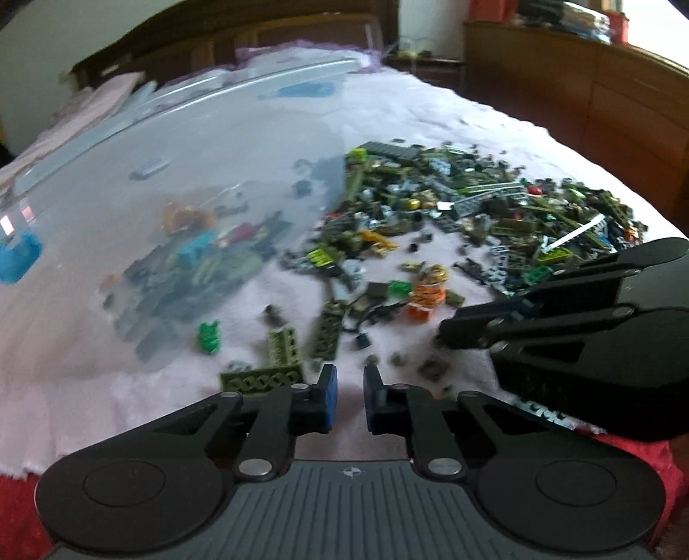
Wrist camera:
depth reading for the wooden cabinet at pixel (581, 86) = 35.8 inches
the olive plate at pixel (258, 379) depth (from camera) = 6.7 inches
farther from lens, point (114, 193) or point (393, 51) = Point (393, 51)
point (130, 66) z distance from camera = 46.8 inches
